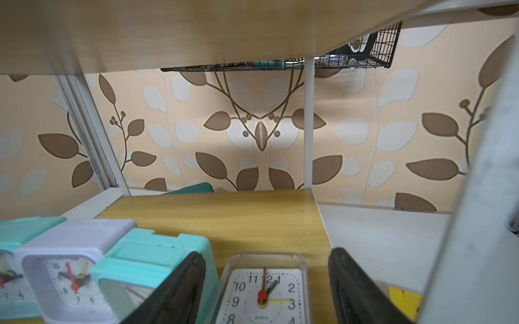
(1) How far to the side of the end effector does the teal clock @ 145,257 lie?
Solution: Estimate: 0.07 metres to the left.
